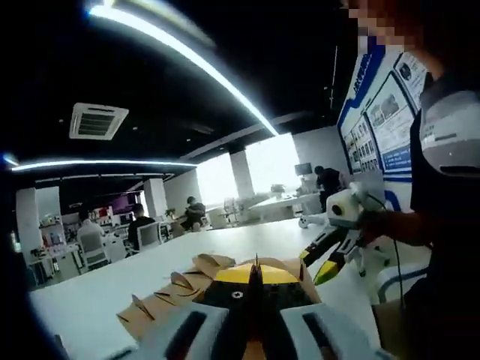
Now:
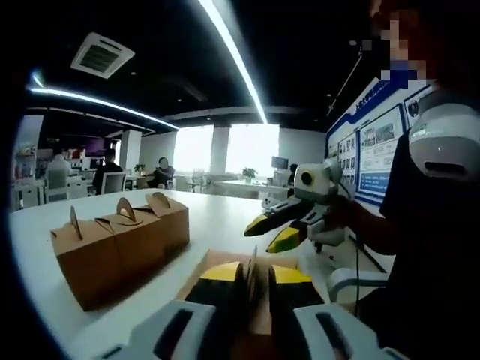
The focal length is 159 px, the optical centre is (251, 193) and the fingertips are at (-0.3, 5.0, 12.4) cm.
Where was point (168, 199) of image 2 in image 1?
[214, 258]
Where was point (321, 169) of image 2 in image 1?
[348, 198]
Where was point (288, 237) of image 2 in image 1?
[328, 271]
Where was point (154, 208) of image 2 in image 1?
[204, 270]
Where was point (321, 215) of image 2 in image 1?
[355, 241]
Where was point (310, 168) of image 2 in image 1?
[338, 200]
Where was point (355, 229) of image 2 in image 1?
[388, 236]
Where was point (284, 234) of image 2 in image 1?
[324, 268]
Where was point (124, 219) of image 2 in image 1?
[181, 289]
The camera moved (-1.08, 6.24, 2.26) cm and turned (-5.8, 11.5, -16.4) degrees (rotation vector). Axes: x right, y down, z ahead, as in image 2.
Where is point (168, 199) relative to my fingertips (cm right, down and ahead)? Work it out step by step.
In image 1: (214, 258)
Lens distortion: too large to triangulate
Depth by eye ~ 31.5 cm
Right of the camera ~ -18.3 cm
Down from the camera ~ 1.4 cm
From the fingertips = (right, down, depth) - fingertips = (-18.3, 1.4, 31.5) - (-0.3, 5.0, 12.4) = (-18.0, -3.6, 19.1) cm
Is that point where the fingertips would close? no
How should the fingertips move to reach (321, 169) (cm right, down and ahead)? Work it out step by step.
In image 1: (348, 198)
Lens distortion: too large to triangulate
Depth by eye ~ 24.8 cm
Right of the camera ~ 11.8 cm
Down from the camera ~ -4.1 cm
From the fingertips = (right, down, depth) - fingertips = (11.8, -4.1, 24.8) - (-0.3, 5.0, 12.4) = (12.1, -9.1, 12.4) cm
Is that point where the fingertips would close? no
